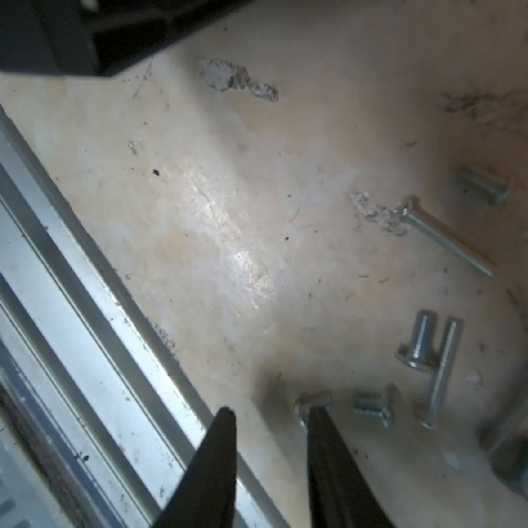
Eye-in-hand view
What's the left-right separation from the fingertips to the long screw seen at (427, 416)?

right by 5.6 cm

I want to know how far the long screw seen at (427, 416) is from the camera.

approx. 9.9 cm

